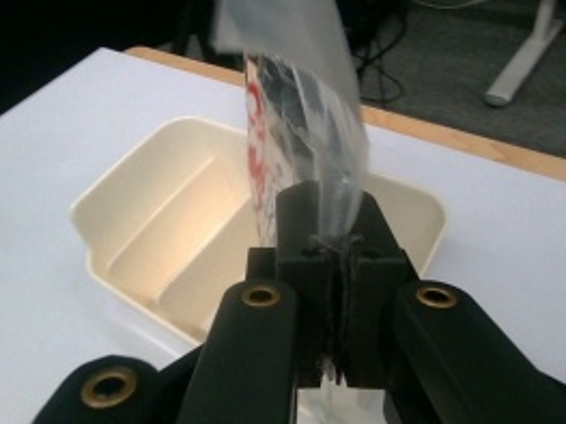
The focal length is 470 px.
[request] Say the depth of the spot at pixel (173, 16). Round it.
[reply] about 157 cm
[request] Say the depth of the tray located at (143, 212). Round it.
[reply] about 38 cm
[request] Say the depth of the spot at pixel (397, 334). Round it.
[reply] about 7 cm
[request] Say the depth of the spot at pixel (29, 358). Round it.
[reply] about 36 cm
